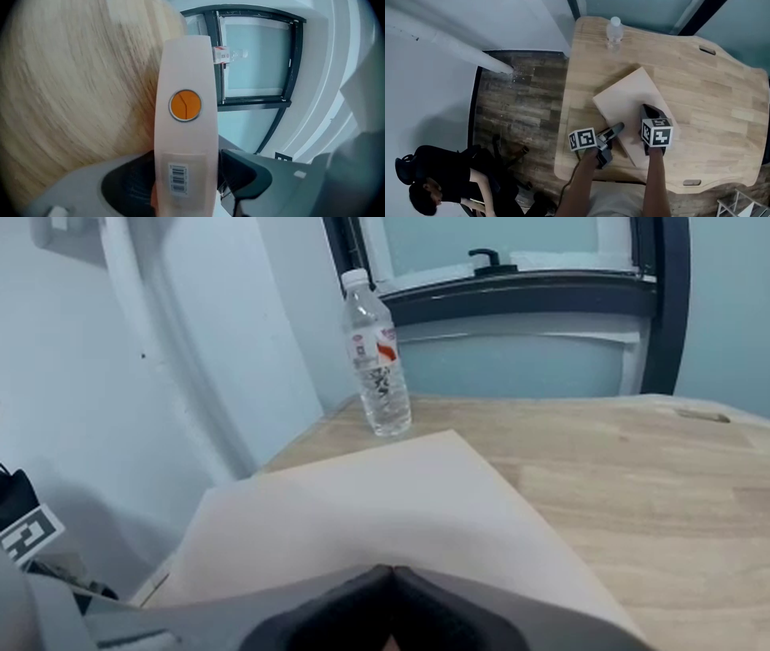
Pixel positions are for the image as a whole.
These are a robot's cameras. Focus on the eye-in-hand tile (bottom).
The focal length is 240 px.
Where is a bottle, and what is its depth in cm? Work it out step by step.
Position in the image: (377, 375)
Edge pixels: (349, 358), (397, 348)
Size in pixels = √((397 - 349)² + (358 - 348)²) = 49 px
True size ≈ 6.3 cm
Depth = focal length · true size / size in pixels = 240 · 6.3 / 49 = 30.9 cm
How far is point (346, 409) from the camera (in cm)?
50.1
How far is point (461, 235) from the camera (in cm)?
54.1
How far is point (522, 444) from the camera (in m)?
0.280
